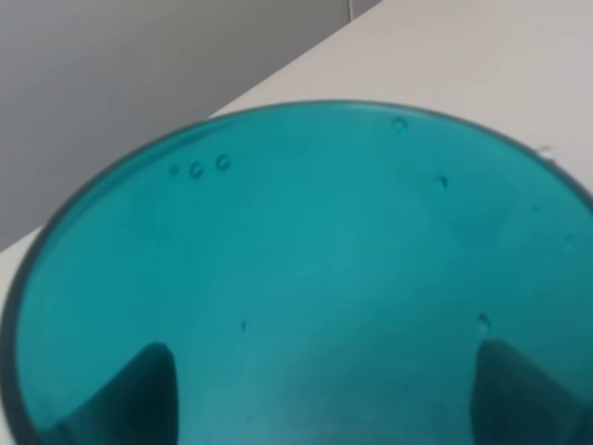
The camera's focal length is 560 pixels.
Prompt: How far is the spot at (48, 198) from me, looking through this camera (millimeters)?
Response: 403 millimeters.

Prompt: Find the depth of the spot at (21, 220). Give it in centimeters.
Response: 39.3 centimeters.

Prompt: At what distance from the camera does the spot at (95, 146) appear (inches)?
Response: 16.4 inches.

